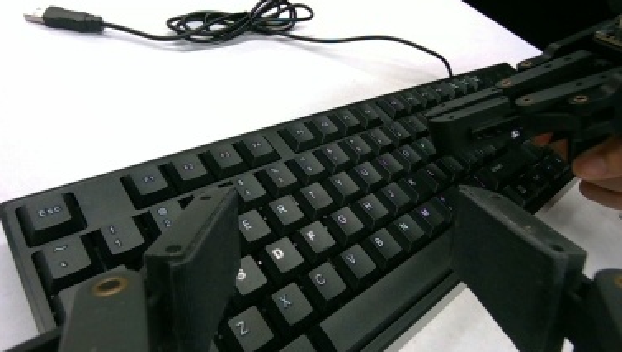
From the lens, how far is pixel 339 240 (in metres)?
0.17

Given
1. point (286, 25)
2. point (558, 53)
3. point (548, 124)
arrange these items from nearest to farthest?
1. point (548, 124)
2. point (558, 53)
3. point (286, 25)

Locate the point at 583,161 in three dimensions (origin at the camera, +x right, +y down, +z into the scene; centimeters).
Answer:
(14.6, -0.8, 18.7)

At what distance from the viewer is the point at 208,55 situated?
0.28m

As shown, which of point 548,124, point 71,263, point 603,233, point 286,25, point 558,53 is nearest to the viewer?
point 71,263

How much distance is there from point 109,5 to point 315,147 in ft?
0.71

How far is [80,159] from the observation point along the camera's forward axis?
184 millimetres

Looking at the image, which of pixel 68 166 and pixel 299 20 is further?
pixel 299 20

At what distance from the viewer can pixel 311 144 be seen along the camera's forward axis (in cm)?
20.7

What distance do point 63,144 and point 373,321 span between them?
0.18m

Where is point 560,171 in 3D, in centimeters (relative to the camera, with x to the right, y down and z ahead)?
(18.7, -0.4, 26.3)

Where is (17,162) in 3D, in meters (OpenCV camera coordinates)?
(-0.141, -0.006, 0.174)

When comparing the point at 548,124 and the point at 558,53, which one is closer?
the point at 548,124

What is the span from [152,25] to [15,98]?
0.12m

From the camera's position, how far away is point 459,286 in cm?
18.8

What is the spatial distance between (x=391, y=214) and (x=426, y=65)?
0.754ft

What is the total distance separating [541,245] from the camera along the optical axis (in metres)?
0.07

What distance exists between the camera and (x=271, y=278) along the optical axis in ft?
0.49

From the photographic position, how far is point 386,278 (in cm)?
16.1

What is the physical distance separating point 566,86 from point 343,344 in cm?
16.2

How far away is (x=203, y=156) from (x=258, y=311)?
0.273 ft

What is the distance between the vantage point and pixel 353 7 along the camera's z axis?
1.368 ft
